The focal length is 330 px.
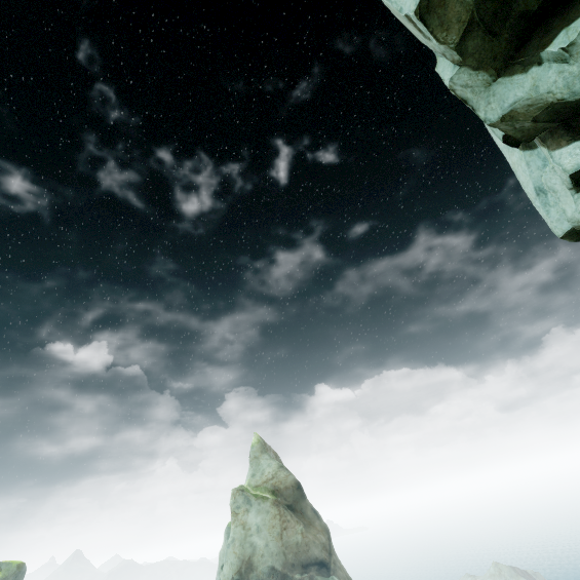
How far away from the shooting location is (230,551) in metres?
36.6

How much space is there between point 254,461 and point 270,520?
25.6 feet

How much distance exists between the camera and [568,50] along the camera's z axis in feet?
15.6

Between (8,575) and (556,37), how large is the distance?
237 feet

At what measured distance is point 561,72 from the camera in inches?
198

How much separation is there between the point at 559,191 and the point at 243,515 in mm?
44733

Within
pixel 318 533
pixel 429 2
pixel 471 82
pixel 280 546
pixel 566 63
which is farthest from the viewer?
pixel 318 533

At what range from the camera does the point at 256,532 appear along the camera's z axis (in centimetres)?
3770

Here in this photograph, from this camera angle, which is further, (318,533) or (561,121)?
(318,533)

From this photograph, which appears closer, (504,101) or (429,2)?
(429,2)

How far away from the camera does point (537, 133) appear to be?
20.9 feet

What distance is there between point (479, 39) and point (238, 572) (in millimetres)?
46018

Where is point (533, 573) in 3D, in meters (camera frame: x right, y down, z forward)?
(56.04, 65.13, 74.90)

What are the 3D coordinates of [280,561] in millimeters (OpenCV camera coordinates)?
(-920, 28977, 35672)

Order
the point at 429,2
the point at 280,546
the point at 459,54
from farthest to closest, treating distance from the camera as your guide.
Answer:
the point at 280,546, the point at 459,54, the point at 429,2

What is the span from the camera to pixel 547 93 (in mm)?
5312

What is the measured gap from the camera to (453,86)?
21.3ft

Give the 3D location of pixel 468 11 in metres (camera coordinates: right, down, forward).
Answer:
(2.93, -4.55, 5.21)

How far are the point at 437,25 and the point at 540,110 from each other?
2.36 m

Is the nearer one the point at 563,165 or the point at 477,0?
the point at 477,0

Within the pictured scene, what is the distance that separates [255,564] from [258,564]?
0.34 meters

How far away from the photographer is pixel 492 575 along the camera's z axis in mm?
74148

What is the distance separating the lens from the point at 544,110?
18.4ft
